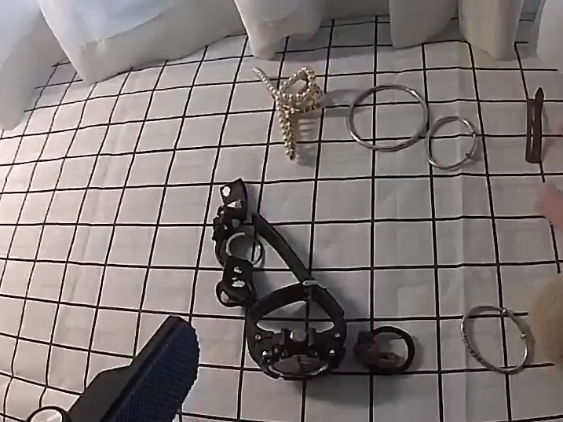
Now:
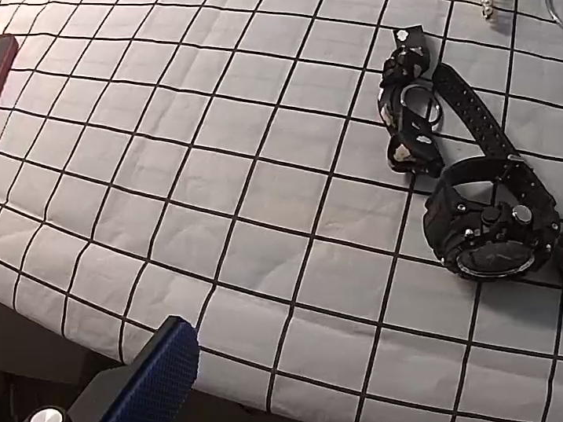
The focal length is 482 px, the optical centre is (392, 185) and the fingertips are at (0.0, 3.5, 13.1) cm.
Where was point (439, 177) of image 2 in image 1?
[250, 312]
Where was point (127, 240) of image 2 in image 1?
[69, 382]
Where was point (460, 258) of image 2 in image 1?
[272, 370]
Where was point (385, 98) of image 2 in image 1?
[219, 248]
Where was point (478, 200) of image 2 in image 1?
[295, 316]
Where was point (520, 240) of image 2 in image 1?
[304, 352]
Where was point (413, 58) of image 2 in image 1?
[230, 214]
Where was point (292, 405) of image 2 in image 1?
out of view
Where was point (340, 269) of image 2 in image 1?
[206, 385]
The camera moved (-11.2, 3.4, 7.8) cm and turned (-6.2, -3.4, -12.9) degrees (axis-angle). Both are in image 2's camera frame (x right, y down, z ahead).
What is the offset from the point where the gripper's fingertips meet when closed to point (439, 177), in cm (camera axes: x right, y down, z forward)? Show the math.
In image 1: (250, 312)
Lens distortion: small
Corrected for the turn = (250, 312) rotated by (6.2, 3.4, 12.9) degrees = (265, 226)
Shift in x = 265 - 439 = -174 px
Pixels from centre = 265 - 392 = -127 px
Depth = (focal length * move right - pixels from centre * move ahead) / shift = (482 * (-11.2) - (-127) * 7.8) / (-174) = (-5398.4 - (-990.6)) / (-174) = -4407.8 / (-174) = 25.3 cm
Right of the camera = (x - centre x) * depth / focal length = (439 - 392) * 25.3 / 482 = 2.5 cm
Down from the camera = (y - centre y) * depth / focal length = (177 - 185) * 25.3 / 482 = -0.4 cm
Offset = (right, down, depth) - fingertips = (2.5, -0.4, 25.3) - (0.0, 3.5, 13.1) = (2.5, -3.9, 12.2) cm
If I closed now, would that point be between the fingertips? no
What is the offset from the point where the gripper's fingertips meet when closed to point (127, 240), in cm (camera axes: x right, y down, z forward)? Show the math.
In image 1: (69, 382)
Lens distortion: too large to triangulate
Depth by eye ≈ 25.5 cm
Right of the camera ≈ -15.8 cm
Down from the camera ≈ 3.2 cm
Offset = (right, down, depth) - fingertips = (-15.8, 3.2, 25.5) - (0.0, 3.5, 13.1) = (-15.8, -0.3, 12.4) cm
If I closed now, would that point be between the fingertips? no
